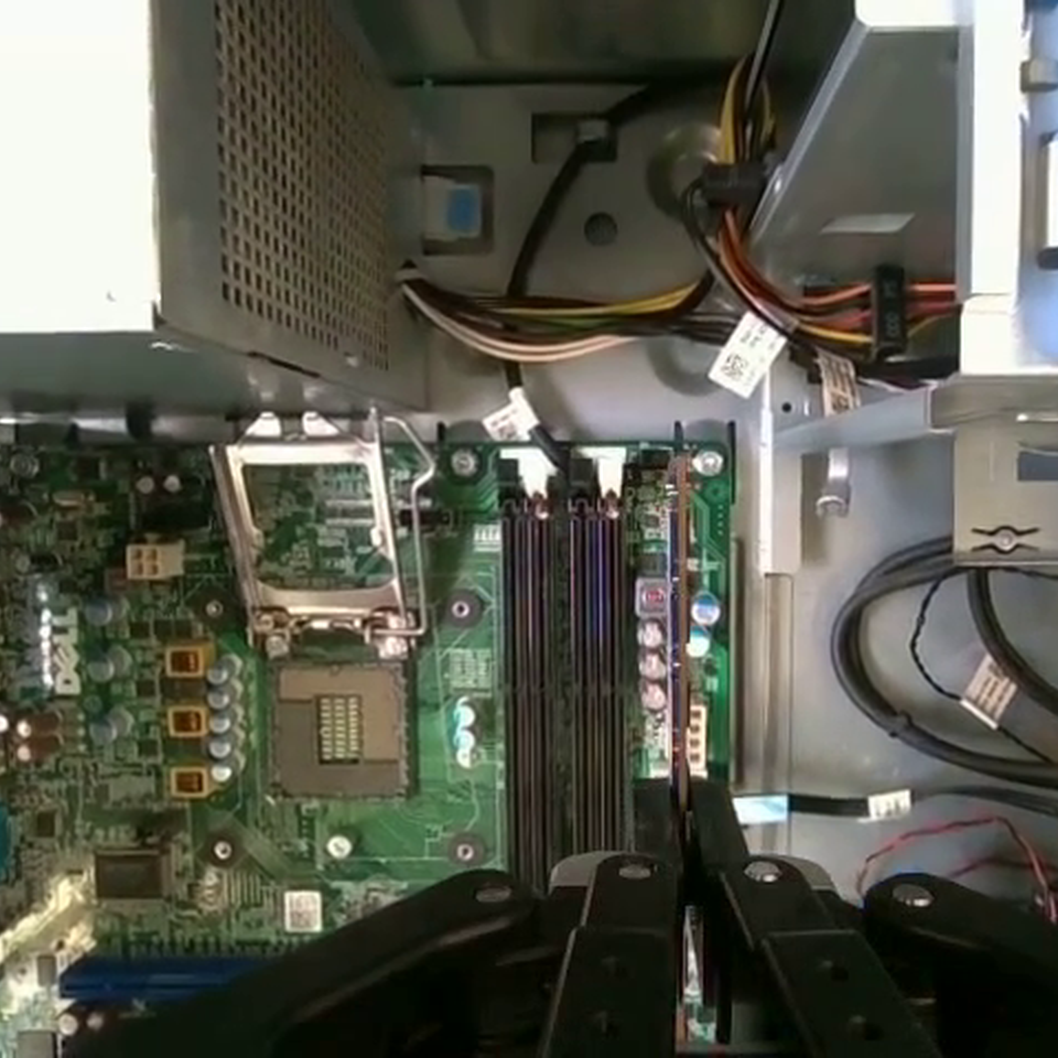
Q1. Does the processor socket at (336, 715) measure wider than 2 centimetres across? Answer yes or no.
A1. yes

